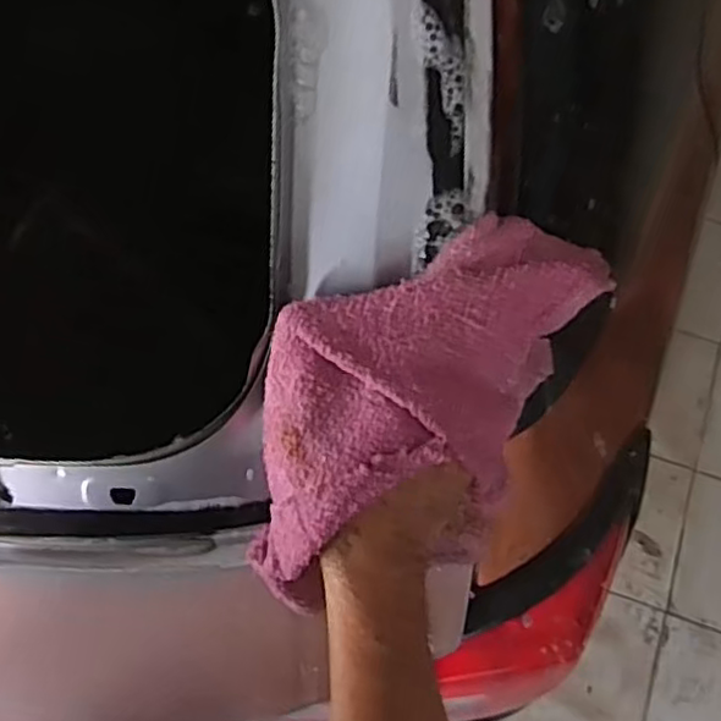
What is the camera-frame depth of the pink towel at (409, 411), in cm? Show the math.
Edges: (490, 215), (287, 604)
Physical size across the view ≈ 22.4 cm
Apparent size = √((490 − 287)² + (604 − 215)²) = 439 px
Focal length ≈ 780 px
Distance from the camera = focal length × physical size ÷ apparent size = 780 × 22.4 ÷ 439 = 39.8 cm
